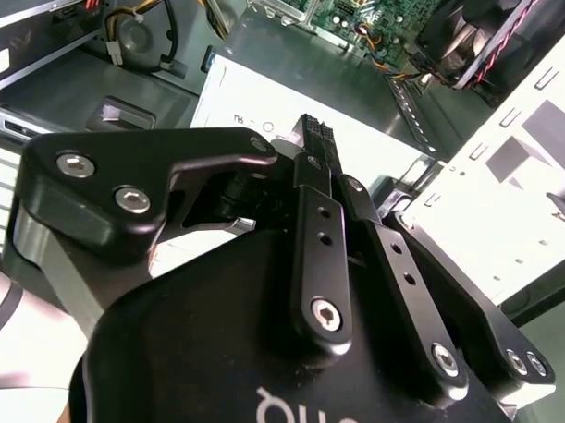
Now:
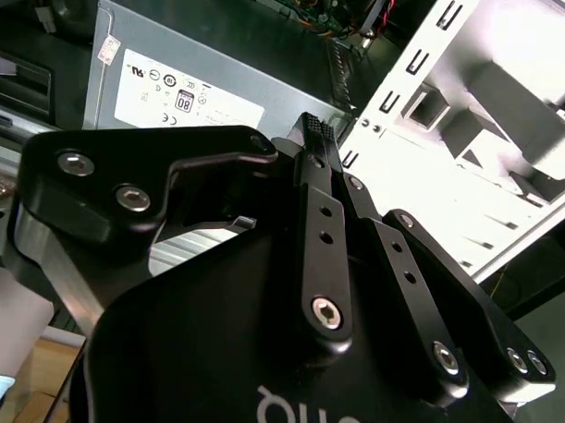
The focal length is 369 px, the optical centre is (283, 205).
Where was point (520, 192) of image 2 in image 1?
[556, 212]
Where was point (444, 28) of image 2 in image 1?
[539, 89]
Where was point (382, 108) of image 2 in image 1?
[471, 156]
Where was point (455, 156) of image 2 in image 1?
[500, 181]
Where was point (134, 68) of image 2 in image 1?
[236, 116]
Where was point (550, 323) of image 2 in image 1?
[558, 328]
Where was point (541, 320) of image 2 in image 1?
[549, 326]
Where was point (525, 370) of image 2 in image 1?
on the gripper
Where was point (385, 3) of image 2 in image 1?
[482, 64]
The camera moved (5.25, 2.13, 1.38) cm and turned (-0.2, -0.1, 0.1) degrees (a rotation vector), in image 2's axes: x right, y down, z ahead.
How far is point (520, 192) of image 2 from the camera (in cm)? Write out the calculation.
Match in image 1: (556, 212)
Lens distortion: small
Corrected for the turn = (556, 212) rotated by (0.2, 0.1, -0.1) degrees = (557, 210)
Parallax in x = 557 - 520 = 37 px
Pixels from centre = 557 - 283 = 274 px
Depth = (focal length * move right - pixels from centre * move ahead) / parallax = (369 * 5.25 - 274 * 1.38) / 37 = (1937.25 - 378.12) / 37 = 1559.13 / 37 = 42.1 cm
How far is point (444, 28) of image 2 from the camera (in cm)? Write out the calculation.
Match in image 1: (539, 89)
Lens distortion: small
Corrected for the turn = (539, 89) rotated by (0.2, 0.1, -0.1) degrees = (540, 87)
Parallax in x = 540 - 444 = 96 px
Pixels from centre = 540 - 283 = 257 px
Depth = (focal length * move right - pixels from centre * move ahead) / parallax = (369 * 5.25 - 257 * 1.38) / 96 = (1937.25 - 354.66) / 96 = 1582.59 / 96 = 16.5 cm
